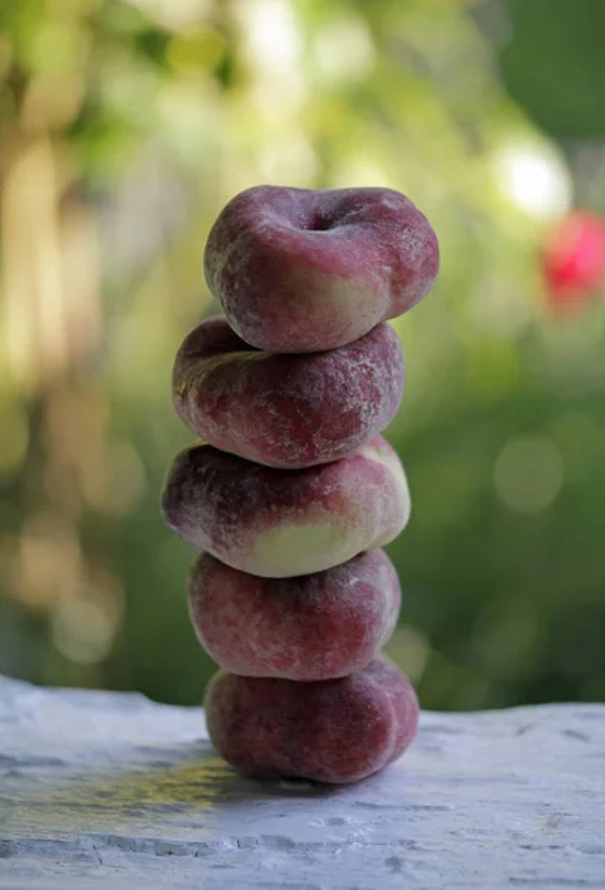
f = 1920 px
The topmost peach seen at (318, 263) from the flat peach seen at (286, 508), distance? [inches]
approximately 2.6 in

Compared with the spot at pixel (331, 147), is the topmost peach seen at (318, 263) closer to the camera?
yes

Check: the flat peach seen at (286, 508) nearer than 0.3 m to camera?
no

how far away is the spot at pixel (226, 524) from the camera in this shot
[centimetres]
approximately 50.9 cm

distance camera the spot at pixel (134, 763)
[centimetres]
approximately 55.5 cm

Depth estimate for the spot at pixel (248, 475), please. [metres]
approximately 0.512 m

